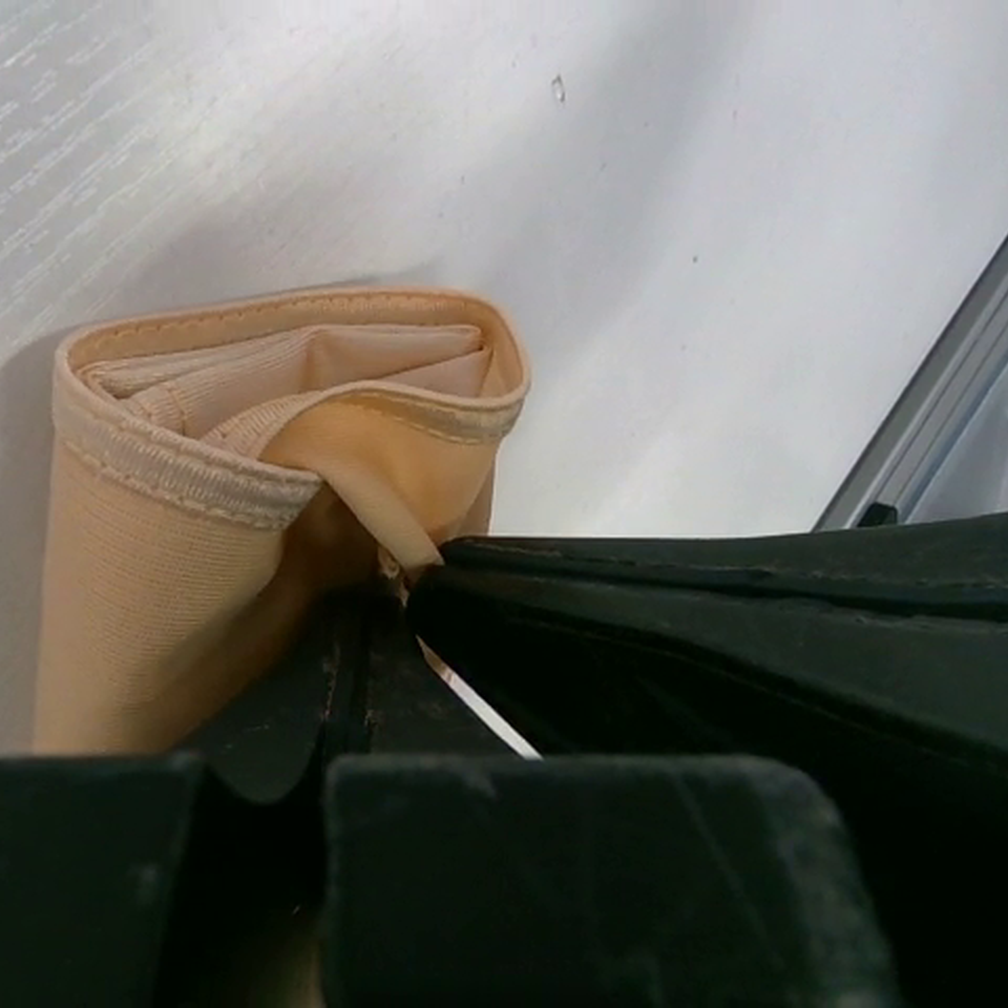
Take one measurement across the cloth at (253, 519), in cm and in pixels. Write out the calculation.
Actual size: about 6.6 cm
Endpoints: (49, 519), (486, 519)
Size in pixels = 486 - 49 = 437 px
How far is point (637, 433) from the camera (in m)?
0.214
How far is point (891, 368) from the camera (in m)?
0.346
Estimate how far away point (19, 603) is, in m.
0.113
